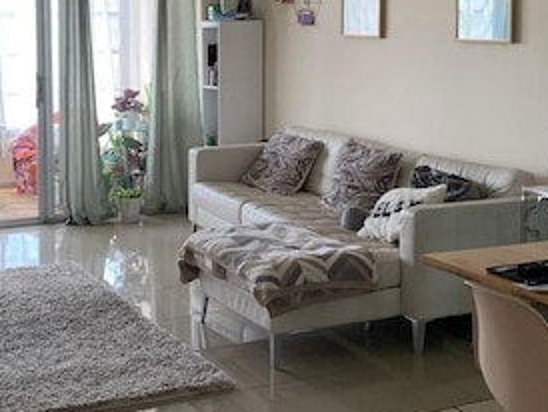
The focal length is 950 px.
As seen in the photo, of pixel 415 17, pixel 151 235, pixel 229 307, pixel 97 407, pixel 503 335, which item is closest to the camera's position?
pixel 503 335

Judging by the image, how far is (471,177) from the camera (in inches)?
202

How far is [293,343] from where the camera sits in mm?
4728

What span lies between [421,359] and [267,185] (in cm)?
220

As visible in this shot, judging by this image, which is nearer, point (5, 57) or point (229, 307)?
point (229, 307)

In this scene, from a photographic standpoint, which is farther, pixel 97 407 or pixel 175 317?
pixel 175 317

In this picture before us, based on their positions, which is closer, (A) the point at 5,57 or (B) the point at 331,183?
(B) the point at 331,183

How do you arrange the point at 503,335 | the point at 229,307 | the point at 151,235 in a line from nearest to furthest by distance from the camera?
the point at 503,335 → the point at 229,307 → the point at 151,235

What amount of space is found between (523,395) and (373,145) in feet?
11.6

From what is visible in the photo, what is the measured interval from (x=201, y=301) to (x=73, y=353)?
36.0 inches

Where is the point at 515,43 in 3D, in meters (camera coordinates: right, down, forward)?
(1.25, -0.86, 5.05)

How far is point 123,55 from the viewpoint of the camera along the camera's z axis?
8174 millimetres

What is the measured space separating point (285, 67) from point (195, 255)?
113 inches

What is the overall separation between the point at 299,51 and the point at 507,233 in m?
2.78

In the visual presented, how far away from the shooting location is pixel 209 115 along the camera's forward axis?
7.63 metres

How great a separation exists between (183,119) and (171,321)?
290cm

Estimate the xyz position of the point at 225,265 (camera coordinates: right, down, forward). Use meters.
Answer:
(-0.23, 0.27, 4.56)

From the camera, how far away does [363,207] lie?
5527mm

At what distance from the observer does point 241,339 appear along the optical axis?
4.73 m

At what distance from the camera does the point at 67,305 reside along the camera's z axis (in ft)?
16.8

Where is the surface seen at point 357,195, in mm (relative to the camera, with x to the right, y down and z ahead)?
(480, -70, 5667)

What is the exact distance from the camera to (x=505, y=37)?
5.08 meters

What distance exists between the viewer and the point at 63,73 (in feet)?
22.8
